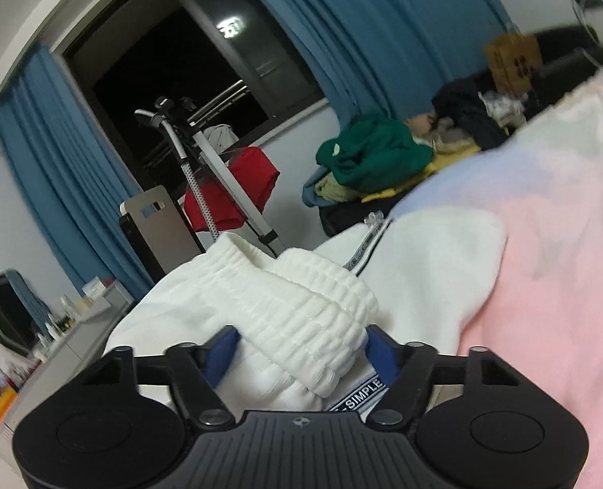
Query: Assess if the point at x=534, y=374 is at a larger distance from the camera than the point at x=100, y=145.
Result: nope
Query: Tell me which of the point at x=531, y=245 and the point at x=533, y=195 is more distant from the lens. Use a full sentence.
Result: Of the point at x=531, y=245 and the point at x=533, y=195, the one with the larger depth is the point at x=533, y=195.
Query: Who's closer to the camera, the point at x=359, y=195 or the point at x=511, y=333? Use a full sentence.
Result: The nearer to the camera, of the point at x=359, y=195 and the point at x=511, y=333, is the point at x=511, y=333.
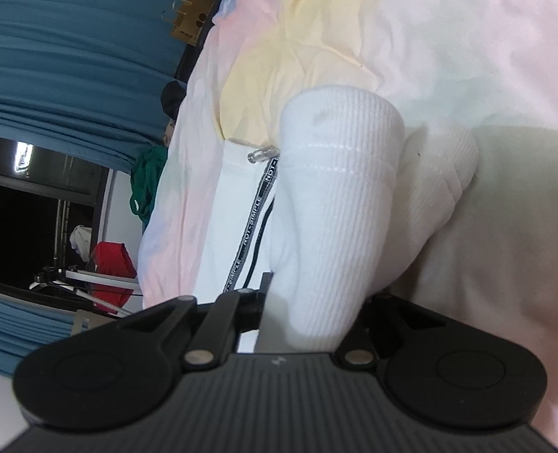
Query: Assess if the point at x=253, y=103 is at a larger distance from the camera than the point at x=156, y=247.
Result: nope
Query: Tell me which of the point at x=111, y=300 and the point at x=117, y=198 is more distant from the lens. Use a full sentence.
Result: Of the point at x=111, y=300 and the point at x=117, y=198, the one with the larger depth is the point at x=117, y=198.
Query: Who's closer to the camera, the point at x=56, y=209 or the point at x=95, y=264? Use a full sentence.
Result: The nearer to the camera, of the point at x=56, y=209 and the point at x=95, y=264, is the point at x=95, y=264.
